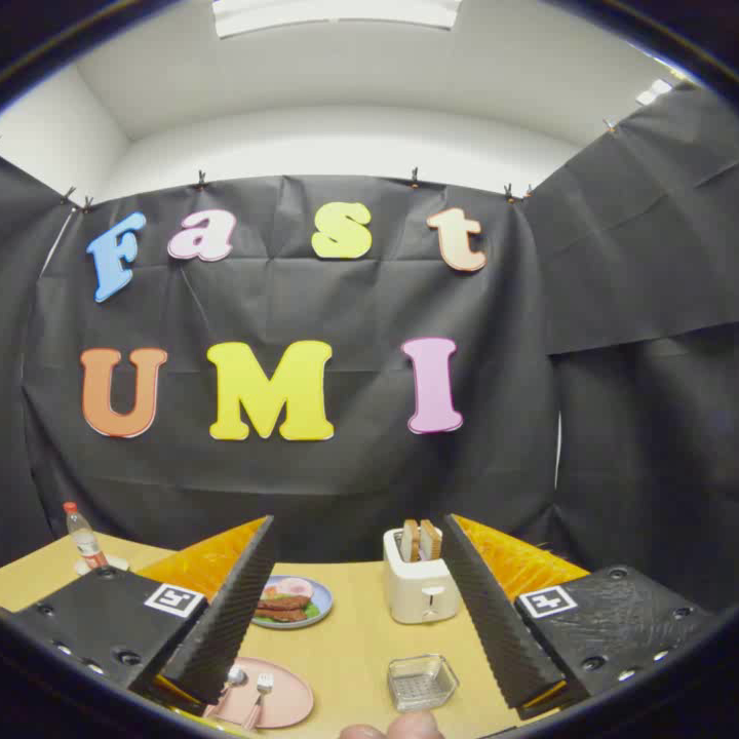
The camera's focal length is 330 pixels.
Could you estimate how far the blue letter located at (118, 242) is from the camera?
Its depth is about 808 millimeters.
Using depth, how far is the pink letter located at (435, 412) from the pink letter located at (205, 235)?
roughly 942 millimeters
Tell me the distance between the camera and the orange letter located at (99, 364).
About 761 millimeters.
